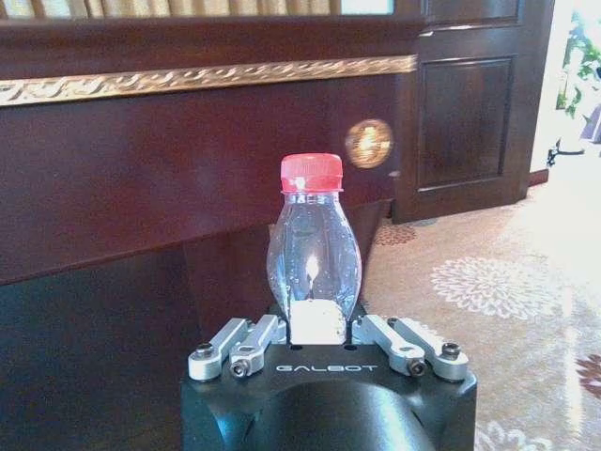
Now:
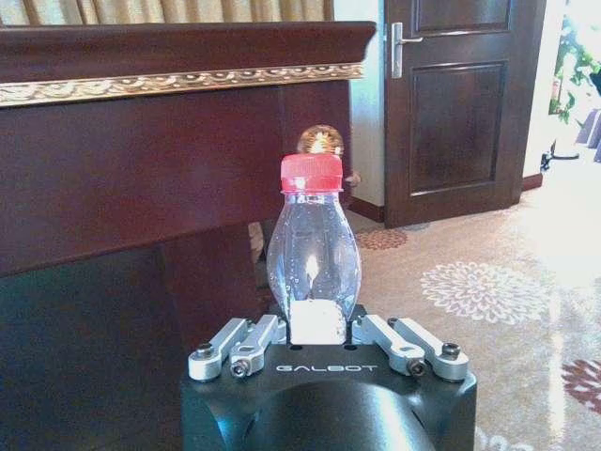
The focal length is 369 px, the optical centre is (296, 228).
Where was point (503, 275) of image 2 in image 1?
[513, 271]
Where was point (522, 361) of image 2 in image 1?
[536, 356]
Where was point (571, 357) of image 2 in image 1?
[585, 352]
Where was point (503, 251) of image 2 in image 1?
[512, 246]
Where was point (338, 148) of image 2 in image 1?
[387, 143]
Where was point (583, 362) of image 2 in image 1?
[597, 356]
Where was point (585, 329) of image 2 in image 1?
[598, 324]
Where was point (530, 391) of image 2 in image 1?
[545, 385]
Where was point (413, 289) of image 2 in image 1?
[424, 285]
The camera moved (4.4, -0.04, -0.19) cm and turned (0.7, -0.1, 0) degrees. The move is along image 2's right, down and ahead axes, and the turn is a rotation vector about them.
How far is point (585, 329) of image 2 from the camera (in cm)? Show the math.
In image 1: (598, 324)
Lens distortion: small
Without the rotation = (598, 324) rotated by (-0.7, 0.1, 0) degrees = (600, 329)
Parallax in x = 600 - 585 = 15 px
Pixels from centre = 600 - 296 = 304 px
Depth = (focal length * move right - pixels from centre * move ahead) / parallax = (369 * 4.4 - 304 * (-0.19)) / 15 = (1623.6 - (-57.76)) / 15 = 1681.36 / 15 = 112.1 cm
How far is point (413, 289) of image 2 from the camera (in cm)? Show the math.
In image 1: (424, 285)
Lens distortion: small
Without the rotation = (424, 285) rotated by (-0.7, 0.1, 0) degrees = (425, 290)
Parallax in x = 425 - 413 = 12 px
Pixels from centre = 425 - 296 = 129 px
Depth = (focal length * move right - pixels from centre * move ahead) / parallax = (369 * 4.4 - 129 * (-0.19)) / 12 = (1623.6 - (-24.51)) / 12 = 1648.11 / 12 = 137.3 cm
